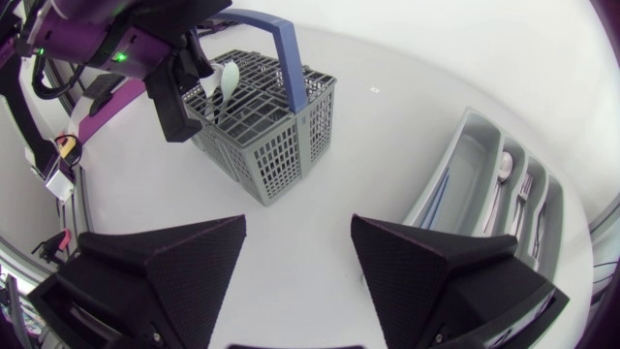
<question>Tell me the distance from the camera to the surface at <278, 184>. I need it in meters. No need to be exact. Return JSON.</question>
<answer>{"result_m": 0.27}</answer>
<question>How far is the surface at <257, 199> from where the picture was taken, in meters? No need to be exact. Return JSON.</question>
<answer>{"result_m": 0.28}</answer>
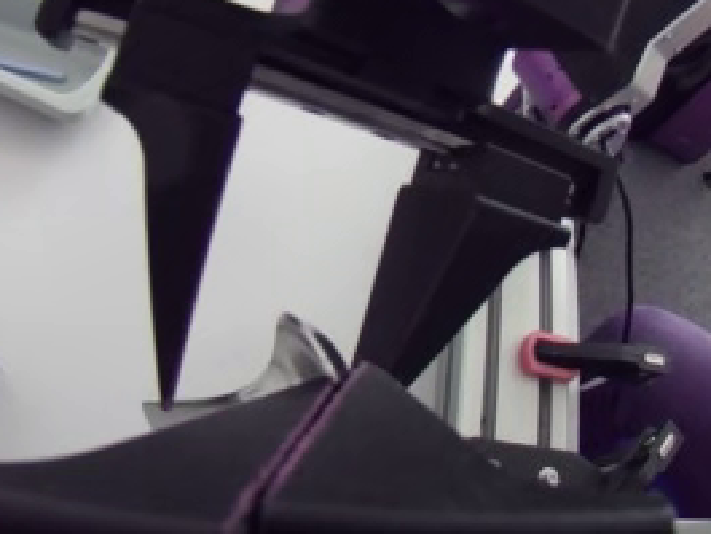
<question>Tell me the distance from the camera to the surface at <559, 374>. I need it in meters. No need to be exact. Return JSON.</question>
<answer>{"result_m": 0.37}</answer>
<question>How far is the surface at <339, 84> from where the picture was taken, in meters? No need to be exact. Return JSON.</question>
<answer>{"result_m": 0.14}</answer>
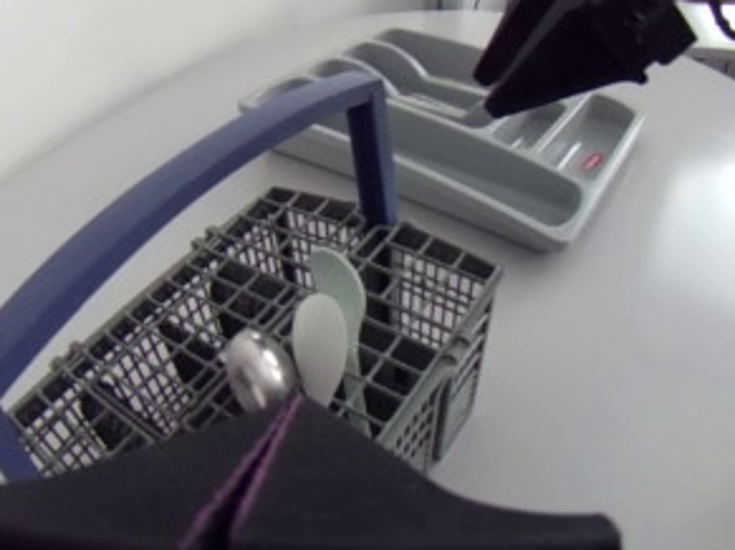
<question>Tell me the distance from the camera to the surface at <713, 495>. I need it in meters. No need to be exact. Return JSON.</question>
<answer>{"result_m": 0.29}</answer>
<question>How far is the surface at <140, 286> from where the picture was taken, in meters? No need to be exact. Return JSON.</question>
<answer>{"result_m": 0.45}</answer>
